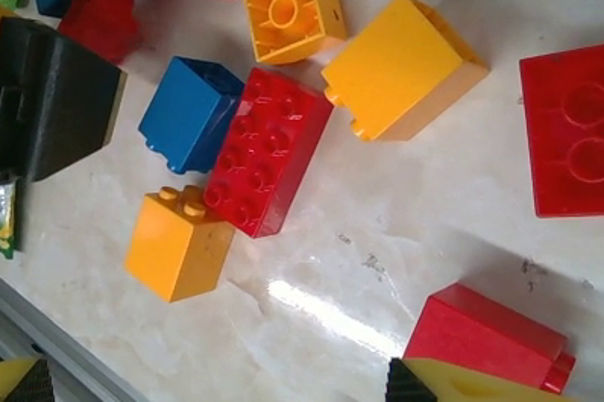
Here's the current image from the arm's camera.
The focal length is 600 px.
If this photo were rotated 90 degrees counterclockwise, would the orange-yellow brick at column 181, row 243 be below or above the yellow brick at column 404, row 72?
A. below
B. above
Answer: A.
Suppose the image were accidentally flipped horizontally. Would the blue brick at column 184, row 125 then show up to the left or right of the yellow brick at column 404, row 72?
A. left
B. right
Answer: B.
